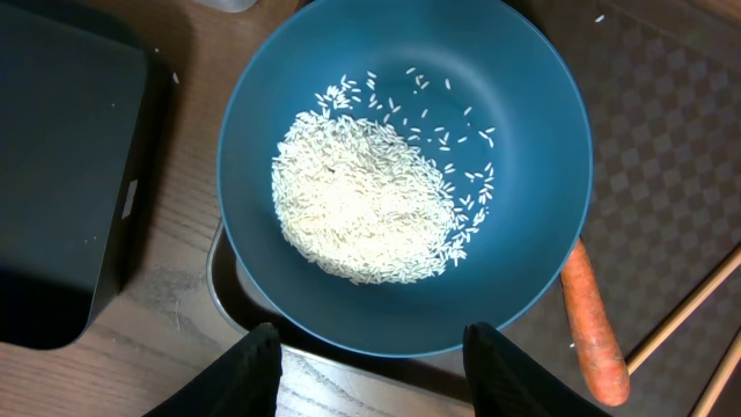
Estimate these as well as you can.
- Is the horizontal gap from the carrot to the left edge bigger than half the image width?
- Yes
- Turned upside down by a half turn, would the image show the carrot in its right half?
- No
